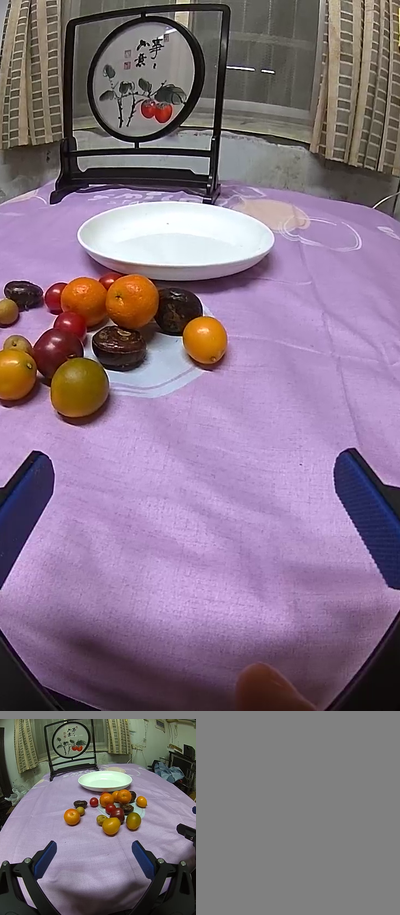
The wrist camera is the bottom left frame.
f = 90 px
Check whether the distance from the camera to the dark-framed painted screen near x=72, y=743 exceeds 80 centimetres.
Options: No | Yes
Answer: No
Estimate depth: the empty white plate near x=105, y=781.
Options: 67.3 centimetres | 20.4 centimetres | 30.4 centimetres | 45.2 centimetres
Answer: 45.2 centimetres
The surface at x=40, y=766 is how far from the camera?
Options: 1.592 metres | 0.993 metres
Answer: 0.993 metres
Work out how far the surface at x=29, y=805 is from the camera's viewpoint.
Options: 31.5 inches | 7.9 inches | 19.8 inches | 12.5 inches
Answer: 12.5 inches
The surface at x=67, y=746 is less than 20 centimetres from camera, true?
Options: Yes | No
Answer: No
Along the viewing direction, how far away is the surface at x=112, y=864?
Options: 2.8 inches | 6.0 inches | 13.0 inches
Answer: 6.0 inches
